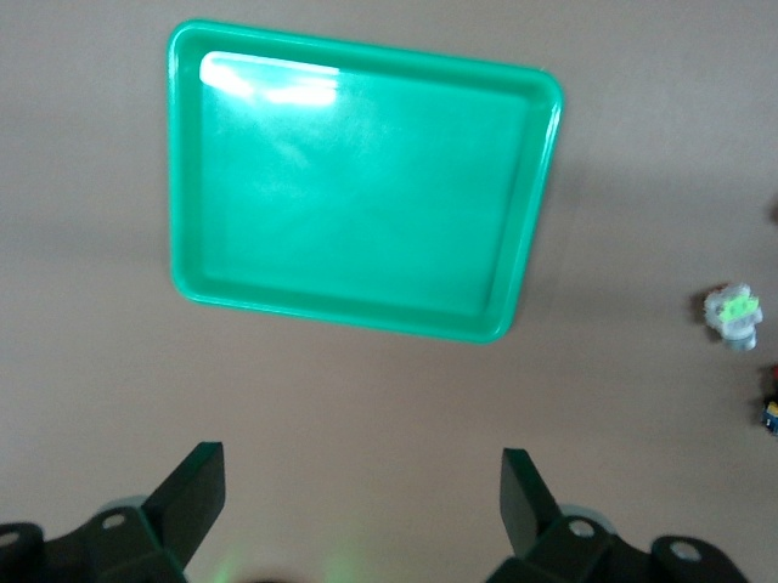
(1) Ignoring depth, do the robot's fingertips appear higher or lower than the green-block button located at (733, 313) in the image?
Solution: The robot's fingertips are lower in the image.
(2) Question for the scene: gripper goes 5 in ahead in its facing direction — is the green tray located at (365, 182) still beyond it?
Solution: Yep
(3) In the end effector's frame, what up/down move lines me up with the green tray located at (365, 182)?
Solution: It's 5.7 in up in the gripper's frame.
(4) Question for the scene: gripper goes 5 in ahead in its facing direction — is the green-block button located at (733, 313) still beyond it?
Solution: Yep
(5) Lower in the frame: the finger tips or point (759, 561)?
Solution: In the frame, point (759, 561) appears lower than the finger tips.
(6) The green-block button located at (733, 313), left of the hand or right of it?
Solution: Easy: right.
